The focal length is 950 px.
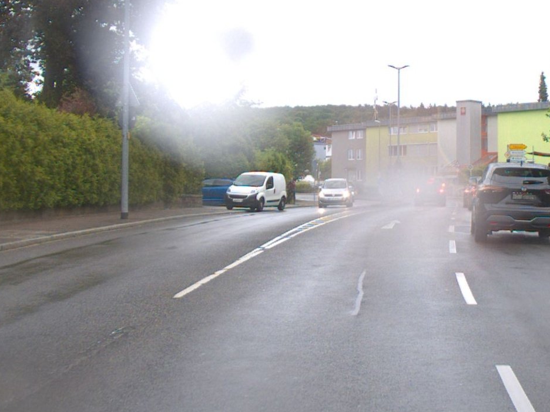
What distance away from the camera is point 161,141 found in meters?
39.7

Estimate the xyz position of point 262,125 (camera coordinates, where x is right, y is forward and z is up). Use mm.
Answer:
(-979, 74820, 6036)

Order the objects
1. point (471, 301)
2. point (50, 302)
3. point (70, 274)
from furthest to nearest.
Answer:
point (70, 274)
point (50, 302)
point (471, 301)

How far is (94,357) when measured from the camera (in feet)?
25.4

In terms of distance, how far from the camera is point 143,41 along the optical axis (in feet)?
112

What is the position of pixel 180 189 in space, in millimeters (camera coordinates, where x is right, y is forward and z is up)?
(-3946, 40658, 679)

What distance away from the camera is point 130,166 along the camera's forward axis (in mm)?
33930

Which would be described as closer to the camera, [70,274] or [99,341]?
[99,341]

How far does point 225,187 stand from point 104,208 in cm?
1784

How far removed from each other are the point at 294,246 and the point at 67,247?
182 inches

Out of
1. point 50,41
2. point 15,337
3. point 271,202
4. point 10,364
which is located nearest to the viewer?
point 10,364

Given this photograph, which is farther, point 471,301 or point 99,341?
point 471,301

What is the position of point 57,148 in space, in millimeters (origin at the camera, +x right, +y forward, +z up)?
(-6176, 27838, 1600)

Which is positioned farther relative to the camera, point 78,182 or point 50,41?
point 50,41

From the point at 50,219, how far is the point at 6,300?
1669 centimetres

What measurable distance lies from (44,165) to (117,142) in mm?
6180

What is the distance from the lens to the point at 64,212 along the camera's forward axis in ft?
95.8

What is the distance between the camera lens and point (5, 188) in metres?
24.7

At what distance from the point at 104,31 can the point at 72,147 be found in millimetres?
7210

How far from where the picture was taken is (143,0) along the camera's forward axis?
3522 cm

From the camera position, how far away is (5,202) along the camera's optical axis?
24862 millimetres

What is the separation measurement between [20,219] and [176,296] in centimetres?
1663

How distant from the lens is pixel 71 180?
2875 centimetres
